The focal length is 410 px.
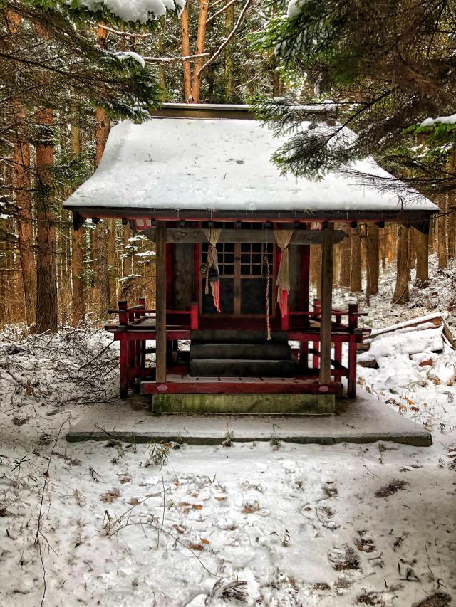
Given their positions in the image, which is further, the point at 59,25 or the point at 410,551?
the point at 59,25

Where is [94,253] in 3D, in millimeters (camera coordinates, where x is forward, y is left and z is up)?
(19859, 6437, 2403)

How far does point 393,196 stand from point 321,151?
221 cm

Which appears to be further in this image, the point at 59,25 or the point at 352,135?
the point at 352,135

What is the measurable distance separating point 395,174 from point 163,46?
1560cm

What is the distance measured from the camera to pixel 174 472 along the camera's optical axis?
17.0ft

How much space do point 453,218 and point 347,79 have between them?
1608 centimetres

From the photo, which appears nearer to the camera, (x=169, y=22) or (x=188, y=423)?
(x=188, y=423)

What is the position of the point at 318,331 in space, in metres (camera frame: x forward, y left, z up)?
(8.12, -1.77, -0.55)

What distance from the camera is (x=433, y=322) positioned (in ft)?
35.5

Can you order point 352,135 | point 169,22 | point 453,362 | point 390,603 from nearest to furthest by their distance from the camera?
point 390,603 → point 352,135 → point 453,362 → point 169,22

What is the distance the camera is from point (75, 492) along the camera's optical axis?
443cm

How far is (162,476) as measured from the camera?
5043mm

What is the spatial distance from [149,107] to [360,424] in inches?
234

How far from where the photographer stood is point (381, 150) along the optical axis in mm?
4941

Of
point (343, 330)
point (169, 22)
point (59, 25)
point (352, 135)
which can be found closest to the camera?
point (59, 25)

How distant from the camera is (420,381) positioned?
912 cm

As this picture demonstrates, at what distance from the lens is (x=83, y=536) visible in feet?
12.3

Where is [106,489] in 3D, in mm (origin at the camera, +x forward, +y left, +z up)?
(4738, 1396, -2146)

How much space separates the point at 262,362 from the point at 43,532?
5076mm

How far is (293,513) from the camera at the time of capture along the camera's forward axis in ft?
14.6

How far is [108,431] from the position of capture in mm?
6191

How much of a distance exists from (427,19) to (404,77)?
59 cm
